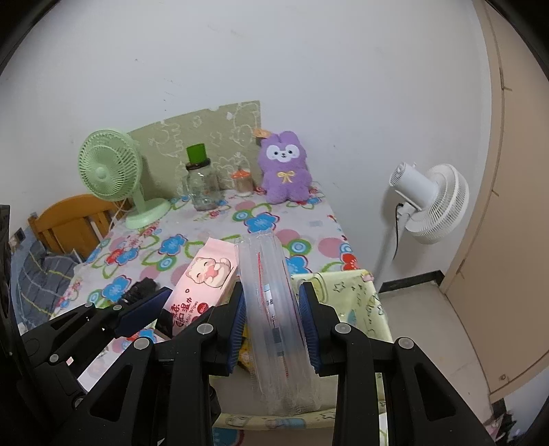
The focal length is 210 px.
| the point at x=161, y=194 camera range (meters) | 0.701 |
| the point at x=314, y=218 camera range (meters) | 0.499 |
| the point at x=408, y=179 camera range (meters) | 0.520 |
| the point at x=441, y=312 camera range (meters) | 0.901 |
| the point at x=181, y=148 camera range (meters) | 0.615 |
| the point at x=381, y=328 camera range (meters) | 0.166 |
